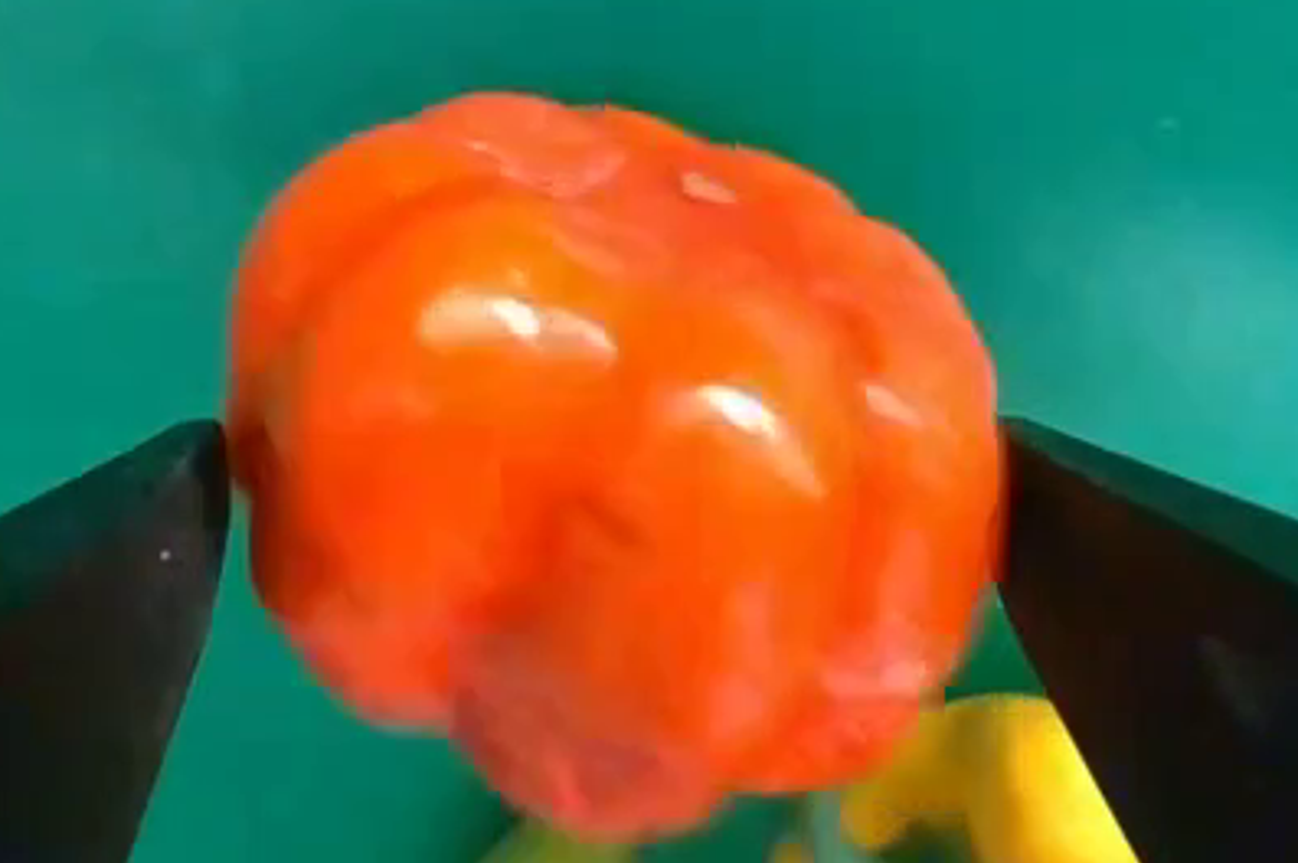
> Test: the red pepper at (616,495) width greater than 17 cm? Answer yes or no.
No
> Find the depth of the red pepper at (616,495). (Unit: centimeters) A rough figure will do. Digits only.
9
